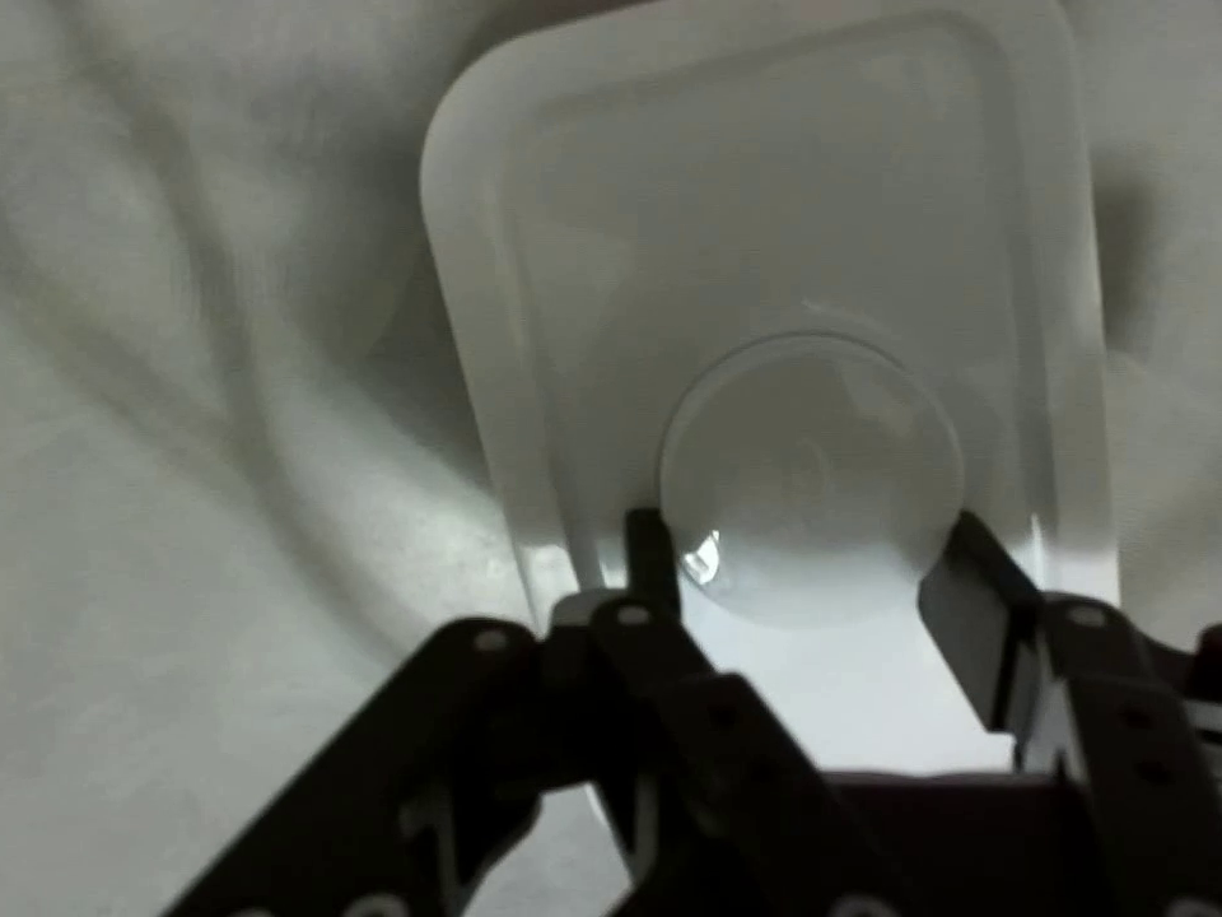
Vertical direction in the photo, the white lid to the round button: down.
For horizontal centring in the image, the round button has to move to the left.
